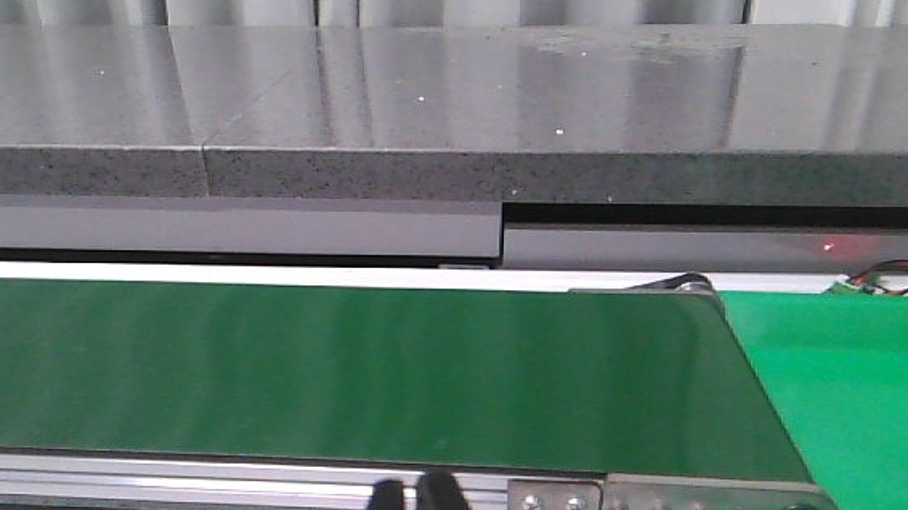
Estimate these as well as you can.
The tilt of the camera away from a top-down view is 66°.
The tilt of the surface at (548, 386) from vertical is 89°.
